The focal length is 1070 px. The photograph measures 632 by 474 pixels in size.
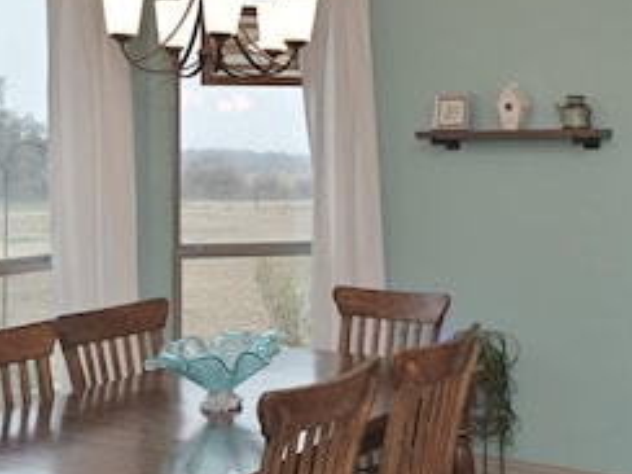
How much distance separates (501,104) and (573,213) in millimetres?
588

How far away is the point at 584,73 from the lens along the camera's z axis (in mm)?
4613

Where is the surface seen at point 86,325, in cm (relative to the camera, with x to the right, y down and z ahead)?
(-75, 28, 361)

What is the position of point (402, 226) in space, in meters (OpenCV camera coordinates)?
(0.42, -0.05, 5.18)

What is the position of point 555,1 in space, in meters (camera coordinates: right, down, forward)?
(1.07, -1.05, 4.66)

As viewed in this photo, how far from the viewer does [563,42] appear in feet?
15.3

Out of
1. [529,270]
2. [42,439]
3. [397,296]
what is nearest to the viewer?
[42,439]

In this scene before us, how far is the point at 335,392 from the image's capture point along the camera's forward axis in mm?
2493

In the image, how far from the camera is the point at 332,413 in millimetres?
2507

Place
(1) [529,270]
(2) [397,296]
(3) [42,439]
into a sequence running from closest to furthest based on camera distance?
(3) [42,439] < (2) [397,296] < (1) [529,270]

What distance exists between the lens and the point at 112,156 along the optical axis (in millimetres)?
4676

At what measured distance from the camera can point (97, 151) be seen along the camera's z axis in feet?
15.1

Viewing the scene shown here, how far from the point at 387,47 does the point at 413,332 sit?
5.44ft

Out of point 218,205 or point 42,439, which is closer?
point 42,439

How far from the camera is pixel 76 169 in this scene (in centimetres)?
452

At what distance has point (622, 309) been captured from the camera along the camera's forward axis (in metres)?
4.57

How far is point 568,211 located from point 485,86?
70 centimetres

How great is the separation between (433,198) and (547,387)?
1021 mm

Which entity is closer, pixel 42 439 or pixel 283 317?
pixel 42 439

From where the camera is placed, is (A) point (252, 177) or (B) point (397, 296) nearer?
(B) point (397, 296)

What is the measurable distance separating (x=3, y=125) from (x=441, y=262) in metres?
2.05

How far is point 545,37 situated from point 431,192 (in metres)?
0.92

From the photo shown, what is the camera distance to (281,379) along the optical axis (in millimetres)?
3511
